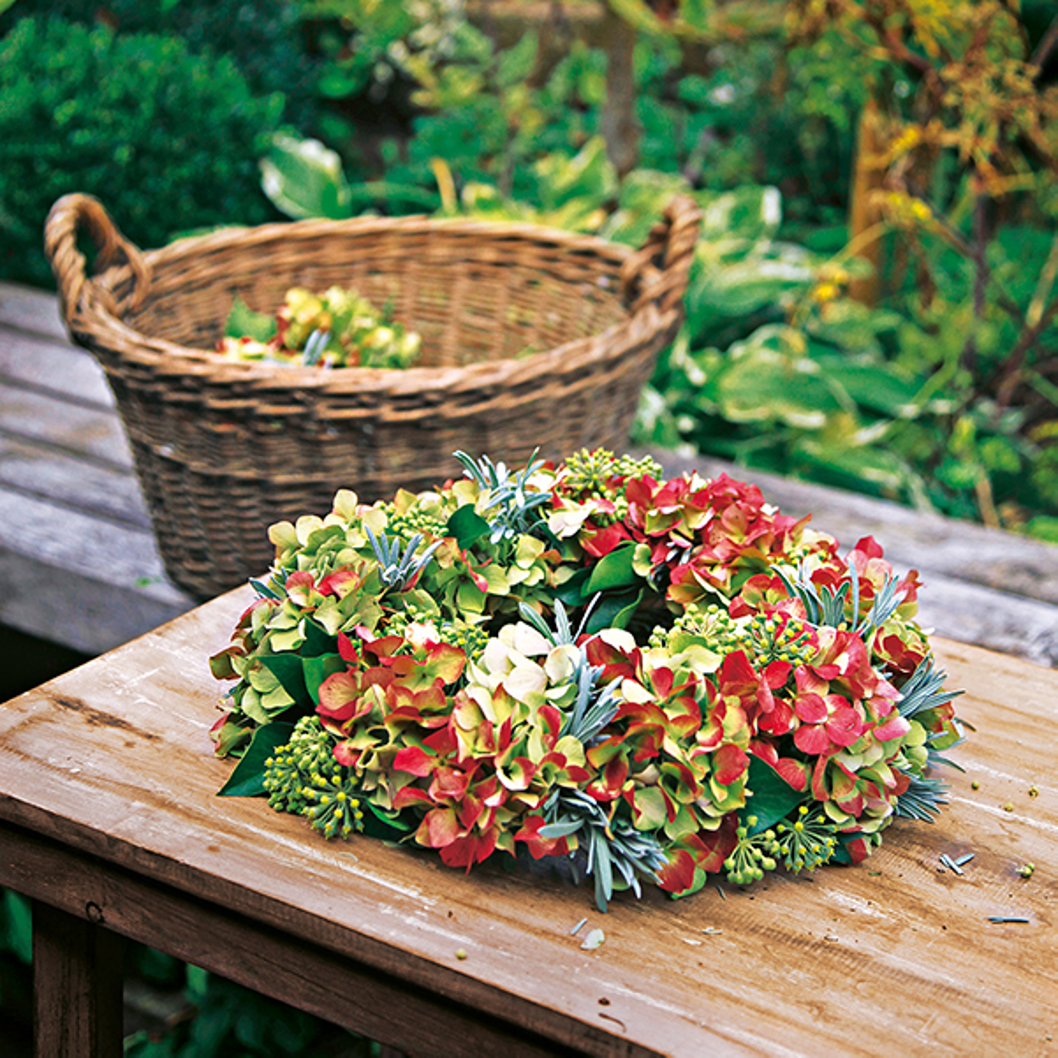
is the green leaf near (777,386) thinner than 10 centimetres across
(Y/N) N
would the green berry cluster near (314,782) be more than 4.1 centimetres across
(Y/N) Y
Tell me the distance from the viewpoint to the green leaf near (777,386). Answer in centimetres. Approximately 183.5 centimetres
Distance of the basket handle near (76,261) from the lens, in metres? Approximately 1.236 metres
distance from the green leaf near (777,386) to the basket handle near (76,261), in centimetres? Approximately 86.7 centimetres
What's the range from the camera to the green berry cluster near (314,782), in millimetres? Approximately 831 millimetres
